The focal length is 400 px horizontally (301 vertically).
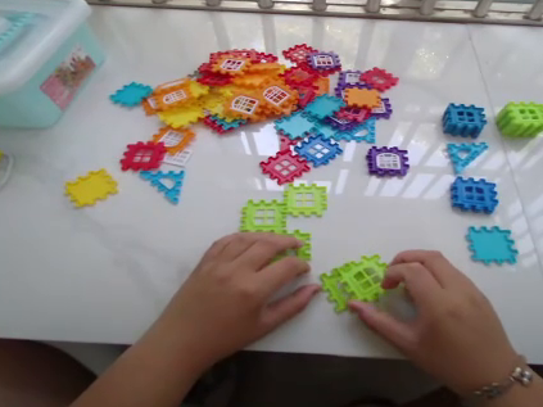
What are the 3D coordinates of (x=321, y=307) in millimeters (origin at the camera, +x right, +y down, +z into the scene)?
(55, 132, 438)

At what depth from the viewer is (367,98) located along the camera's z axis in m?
0.524

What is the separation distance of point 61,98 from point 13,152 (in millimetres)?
109

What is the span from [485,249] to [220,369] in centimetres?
70.1

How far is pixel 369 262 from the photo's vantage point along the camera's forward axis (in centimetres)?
43.9

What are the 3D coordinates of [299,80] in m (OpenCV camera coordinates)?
(0.042, -0.238, 0.552)

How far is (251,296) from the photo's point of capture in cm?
38.2

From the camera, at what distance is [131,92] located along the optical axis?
0.581 m

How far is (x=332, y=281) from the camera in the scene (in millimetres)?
444

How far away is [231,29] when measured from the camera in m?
0.707

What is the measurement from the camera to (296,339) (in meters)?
0.422

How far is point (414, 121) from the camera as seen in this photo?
3.492 ft

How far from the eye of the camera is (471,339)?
1.144 feet

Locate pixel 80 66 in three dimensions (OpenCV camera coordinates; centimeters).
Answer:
(-27.5, -26.4, 57.4)
